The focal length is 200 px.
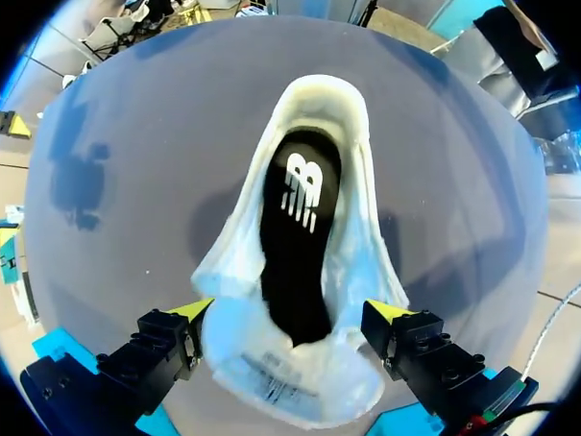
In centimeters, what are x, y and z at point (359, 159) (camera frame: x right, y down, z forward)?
(3.9, -3.3, 10.9)

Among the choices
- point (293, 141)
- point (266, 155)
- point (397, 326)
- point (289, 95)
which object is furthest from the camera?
point (293, 141)

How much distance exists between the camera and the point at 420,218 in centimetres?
20.2

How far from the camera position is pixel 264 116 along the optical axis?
19.8 centimetres

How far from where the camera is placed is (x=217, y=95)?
0.645 feet

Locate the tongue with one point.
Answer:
(288, 389)

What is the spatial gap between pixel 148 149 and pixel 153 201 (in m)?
0.067

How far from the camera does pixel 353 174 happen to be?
11.5 cm

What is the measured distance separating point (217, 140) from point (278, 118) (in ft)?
0.403

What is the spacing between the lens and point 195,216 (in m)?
0.197

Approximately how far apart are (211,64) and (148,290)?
30.1cm

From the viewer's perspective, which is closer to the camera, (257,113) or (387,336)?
(387,336)

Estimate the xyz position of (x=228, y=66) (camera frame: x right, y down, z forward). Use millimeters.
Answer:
(-79, -193, 196)

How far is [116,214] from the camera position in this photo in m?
0.195

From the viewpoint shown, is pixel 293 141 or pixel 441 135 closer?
pixel 293 141

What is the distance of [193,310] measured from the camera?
0.079m

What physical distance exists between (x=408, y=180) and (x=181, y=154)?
0.847 feet

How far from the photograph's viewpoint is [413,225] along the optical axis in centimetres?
20.2
